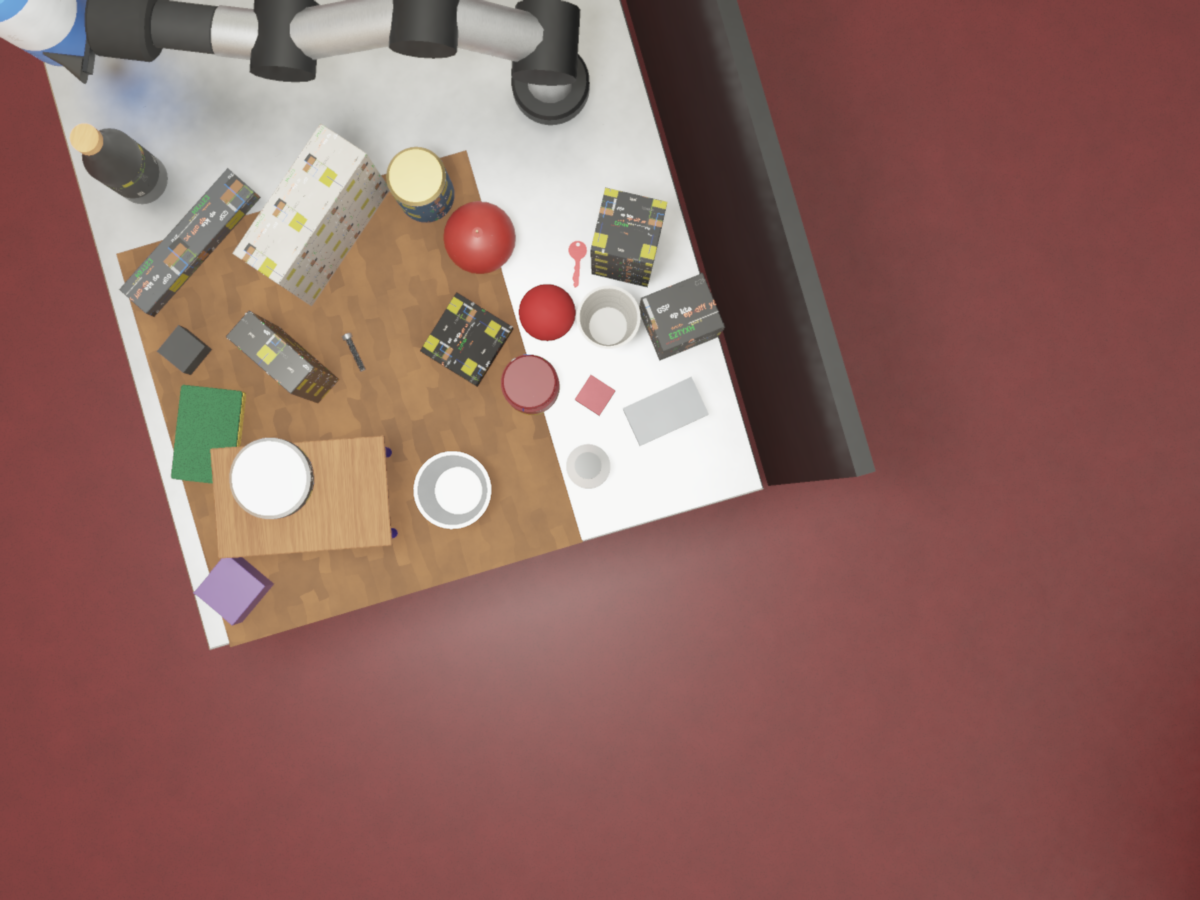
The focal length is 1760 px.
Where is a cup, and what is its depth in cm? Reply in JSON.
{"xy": [452, 490], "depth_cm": 203.8}
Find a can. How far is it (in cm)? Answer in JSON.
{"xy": [271, 478], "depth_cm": 183.5}
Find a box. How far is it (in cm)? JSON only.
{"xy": [466, 339], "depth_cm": 201.6}
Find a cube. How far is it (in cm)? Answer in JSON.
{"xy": [595, 395], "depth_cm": 201.2}
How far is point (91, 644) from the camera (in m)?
2.730
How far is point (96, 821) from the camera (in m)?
2.721
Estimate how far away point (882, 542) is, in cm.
273.4
